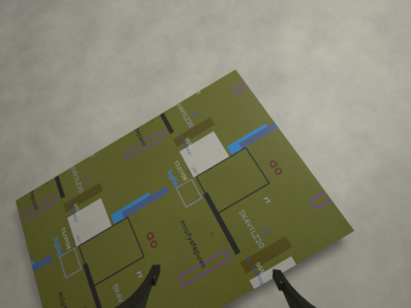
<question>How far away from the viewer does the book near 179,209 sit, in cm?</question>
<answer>The book near 179,209 sits about 21.2 cm away.</answer>
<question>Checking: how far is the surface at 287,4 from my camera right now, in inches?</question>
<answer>The surface at 287,4 sits about 10.5 in away.</answer>
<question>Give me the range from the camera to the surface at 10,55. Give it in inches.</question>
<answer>Looks like 12.7 in.</answer>
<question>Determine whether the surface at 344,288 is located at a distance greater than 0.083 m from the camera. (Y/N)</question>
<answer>Y</answer>
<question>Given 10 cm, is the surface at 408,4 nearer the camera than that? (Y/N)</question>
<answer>N</answer>
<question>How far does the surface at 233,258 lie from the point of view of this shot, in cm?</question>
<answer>Estimated at 19.4 cm.</answer>
